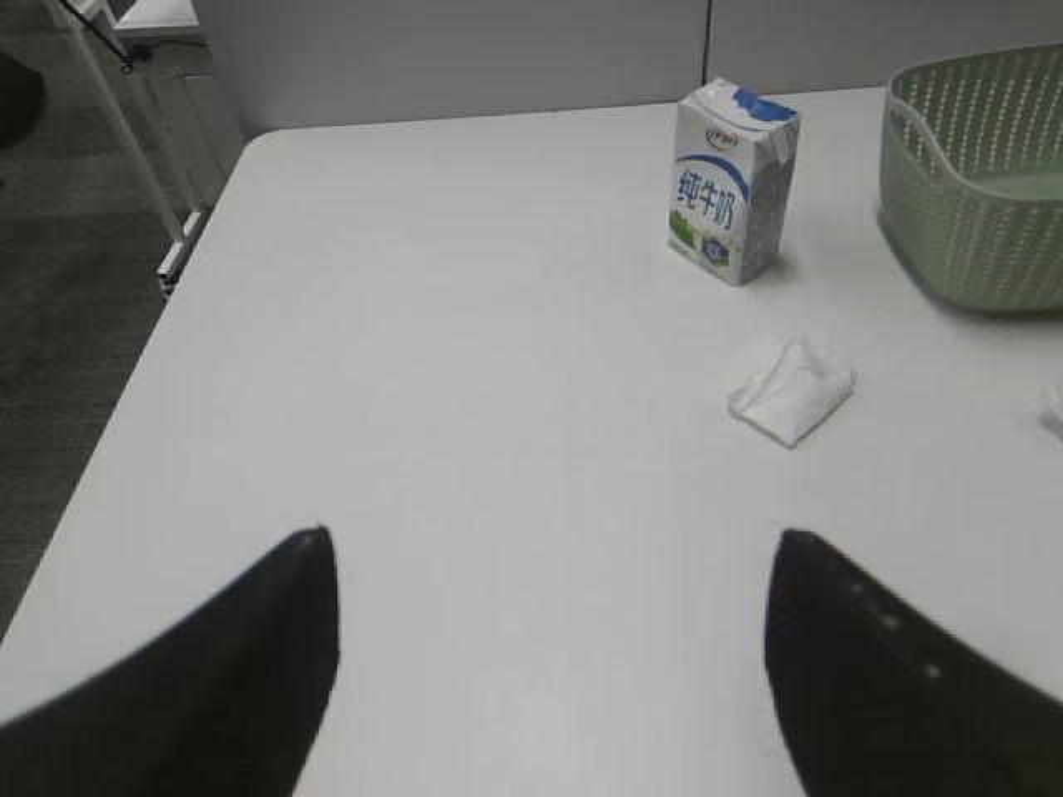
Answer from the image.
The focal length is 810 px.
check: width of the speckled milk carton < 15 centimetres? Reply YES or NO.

YES

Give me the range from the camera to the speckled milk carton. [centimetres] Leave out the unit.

42.6

